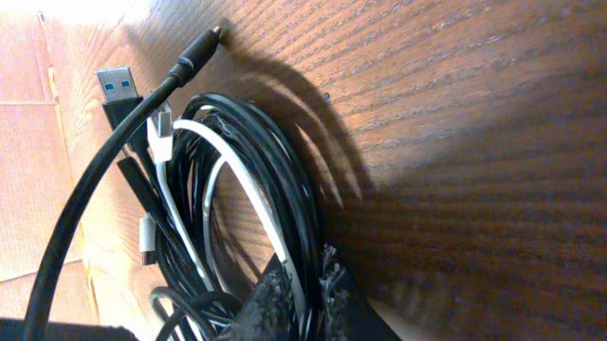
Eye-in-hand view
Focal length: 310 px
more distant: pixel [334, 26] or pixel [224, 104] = Pixel [224, 104].
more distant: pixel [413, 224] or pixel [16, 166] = Pixel [16, 166].
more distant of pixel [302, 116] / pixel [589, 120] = Pixel [302, 116].
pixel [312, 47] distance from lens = 8.9 cm.
